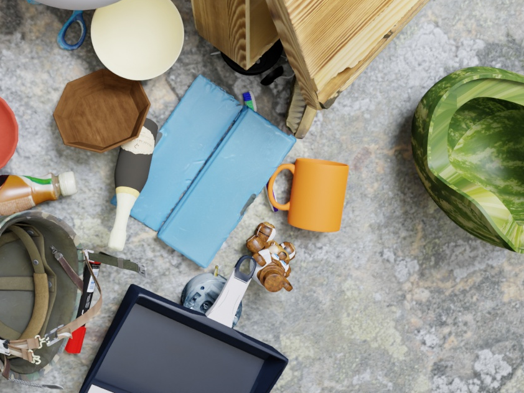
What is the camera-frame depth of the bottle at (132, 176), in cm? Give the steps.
Edges: (146, 119), (113, 250)
Physical size across the line of sight ≈ 18.0 cm
Size in pixels = √((146 − 113)² + (250 − 119)²) = 135 px
Focal length ≈ 570 px
Distance from the camera = focal length × physical size ÷ size in pixels = 570 × 18.0 ÷ 135 = 76.0 cm
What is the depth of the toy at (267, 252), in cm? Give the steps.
Edges: (263, 221), (287, 291)
Physical size across the line of sight ≈ 10.6 cm
Size in pixels = √((287 − 263)² + (291 − 221)²) = 74 px
Distance from the camera = focal length × physical size ÷ size in pixels = 570 × 10.6 ÷ 74 = 81.6 cm
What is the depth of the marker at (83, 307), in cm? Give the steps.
Edges: (94, 261), (72, 354)
Physical size across the line of sight ≈ 13.8 cm
Size in pixels = √((94 − 72)² + (354 − 261)²) = 96 px
Distance from the camera = focal length × physical size ÷ size in pixels = 570 × 13.8 ÷ 96 = 81.9 cm
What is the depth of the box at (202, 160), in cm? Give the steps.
Edges: (250, 108), (159, 239)
Physical size across the line of sight ≈ 22.9 cm
Size in pixels = √((250 − 159)² + (239 − 108)²) = 160 px
Distance from the camera = focal length × physical size ÷ size in pixels = 570 × 22.9 ÷ 160 = 81.6 cm
